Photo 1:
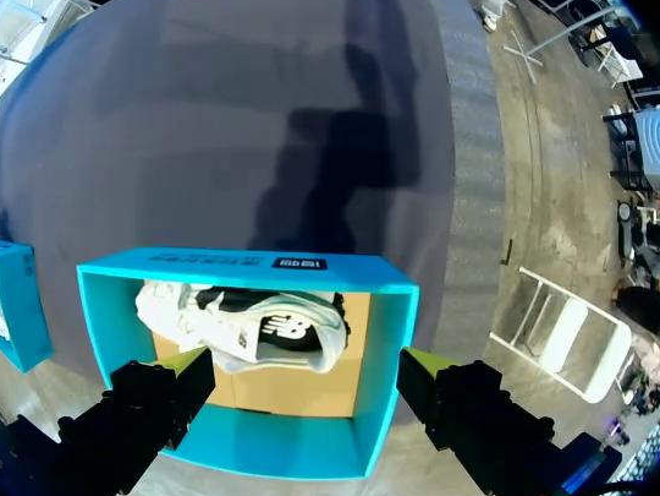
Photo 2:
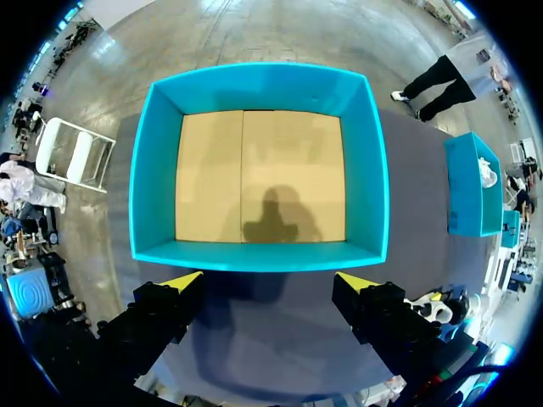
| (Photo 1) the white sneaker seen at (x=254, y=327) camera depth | 24.6 cm. |
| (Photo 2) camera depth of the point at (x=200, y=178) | 34.4 cm. |
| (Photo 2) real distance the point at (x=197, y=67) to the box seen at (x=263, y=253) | 147.2 cm. |
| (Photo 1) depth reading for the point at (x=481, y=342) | 38.9 cm. |
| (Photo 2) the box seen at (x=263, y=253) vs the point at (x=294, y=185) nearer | The box seen at (x=263, y=253). |
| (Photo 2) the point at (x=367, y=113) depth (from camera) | 22.6 cm. |
